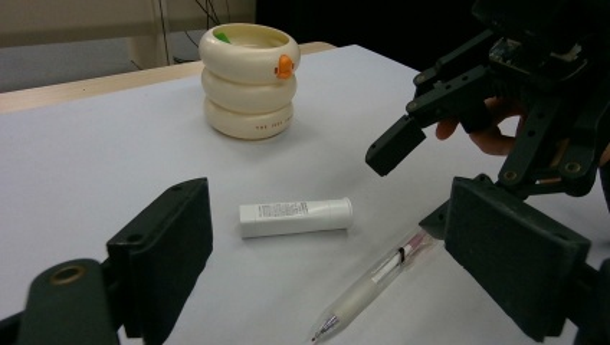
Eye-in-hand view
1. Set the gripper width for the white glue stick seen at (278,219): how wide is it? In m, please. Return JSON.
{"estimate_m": 0.024}
